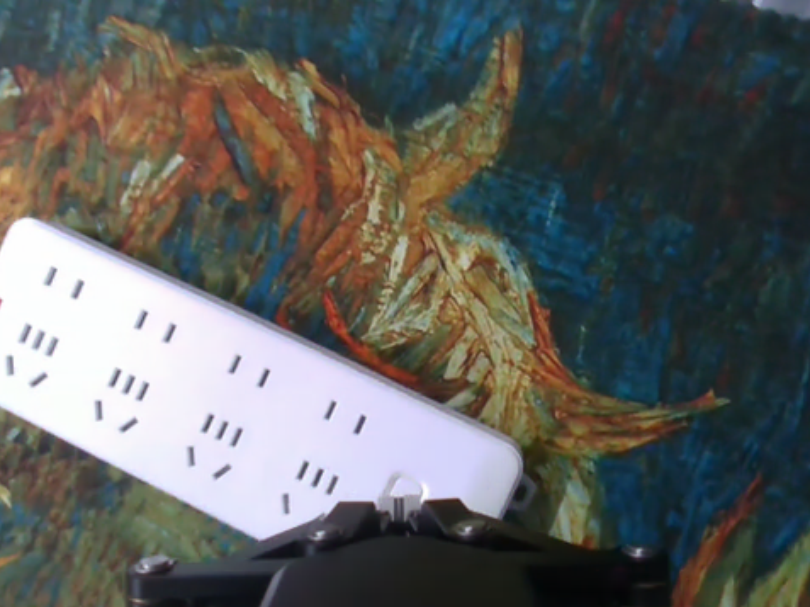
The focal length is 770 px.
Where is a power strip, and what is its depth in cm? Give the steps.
Position in the image: (231, 414)
Opposite edges: (192, 505), (278, 327)
Size in pixels = √((278 − 192)² + (505 − 327)²) = 198 px
Real size ≈ 7.6 cm
Distance from the camera = focal length × real size ÷ size in pixels = 770 × 7.6 ÷ 198 = 29.6 cm
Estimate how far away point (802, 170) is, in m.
0.306
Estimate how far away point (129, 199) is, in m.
0.338
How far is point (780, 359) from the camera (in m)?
0.304
